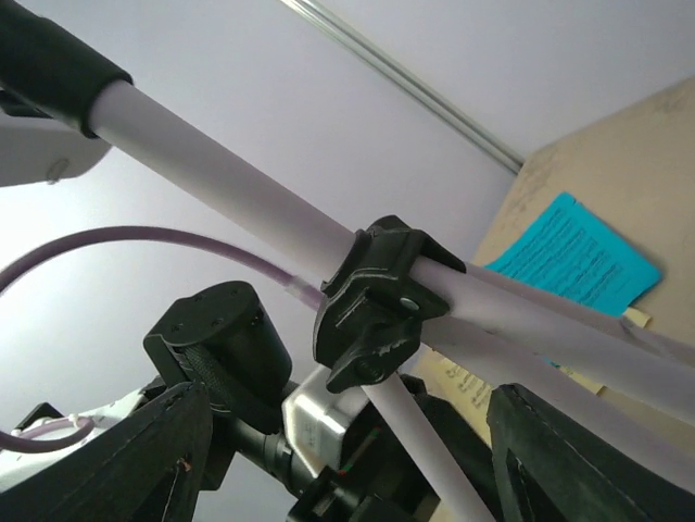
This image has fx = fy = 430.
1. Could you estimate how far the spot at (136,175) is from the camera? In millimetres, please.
733 mm.
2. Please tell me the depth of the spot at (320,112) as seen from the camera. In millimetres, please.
819 mm.
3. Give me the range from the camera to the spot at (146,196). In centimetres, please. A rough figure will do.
73 cm.
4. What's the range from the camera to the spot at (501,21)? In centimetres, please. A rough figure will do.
63 cm.
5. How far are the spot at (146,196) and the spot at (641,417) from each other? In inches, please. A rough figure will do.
29 in.
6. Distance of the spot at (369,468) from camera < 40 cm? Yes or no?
Yes.
